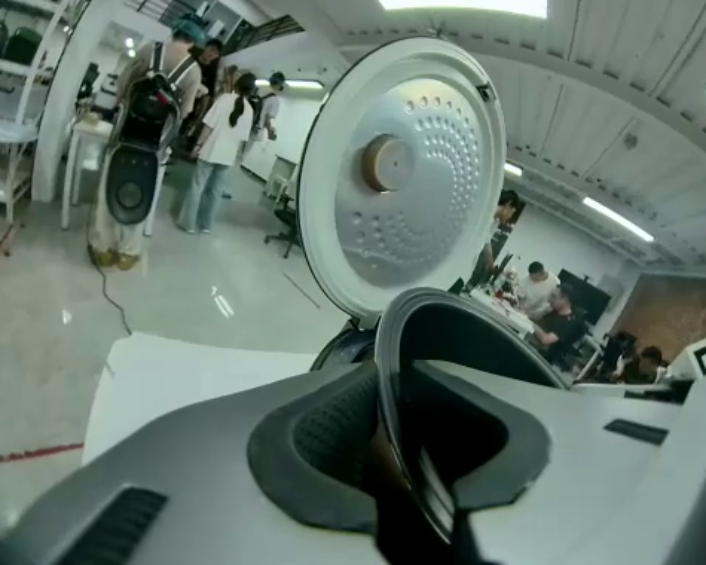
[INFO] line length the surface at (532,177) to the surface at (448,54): 4.4 meters
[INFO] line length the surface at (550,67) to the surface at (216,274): 3.2 meters
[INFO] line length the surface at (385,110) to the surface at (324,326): 1.8 meters
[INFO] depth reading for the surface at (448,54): 0.1 meters
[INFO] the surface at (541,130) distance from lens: 1.8 meters
